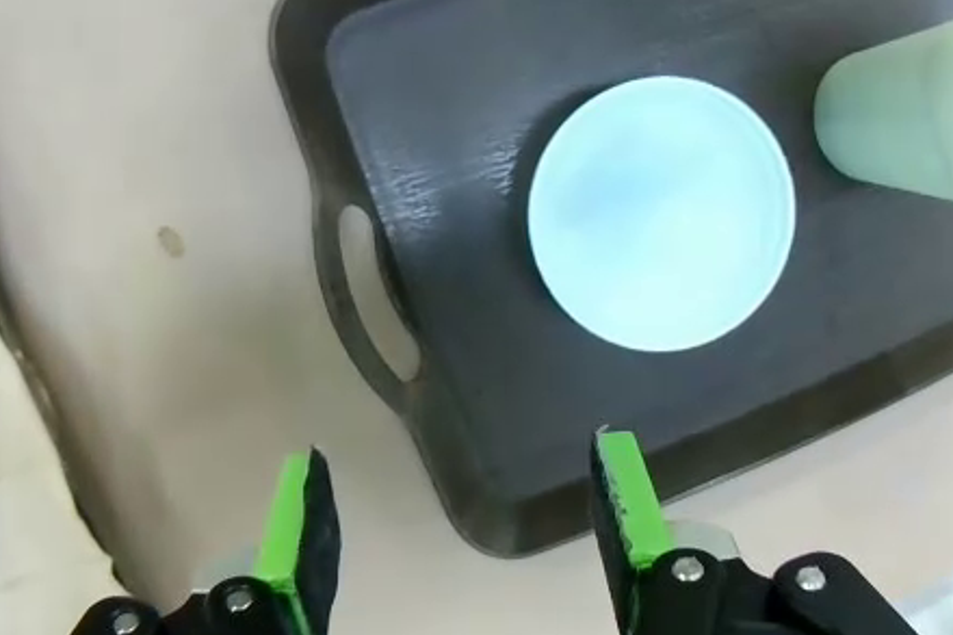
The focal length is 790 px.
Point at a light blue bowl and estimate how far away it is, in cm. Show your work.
Pixel: (661, 193)
Endpoints: (661, 76), (661, 350)
Apparent size = 350 - 76 = 274 px
True size ≈ 11.3 cm
Distance from the camera = focal length × true size / apparent size = 790 × 11.3 / 274 = 32.6 cm
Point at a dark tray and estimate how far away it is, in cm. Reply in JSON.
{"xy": [436, 53], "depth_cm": 35.2}
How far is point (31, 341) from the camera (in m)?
0.348
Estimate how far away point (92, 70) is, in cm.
33.7
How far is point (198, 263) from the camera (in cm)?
35.4
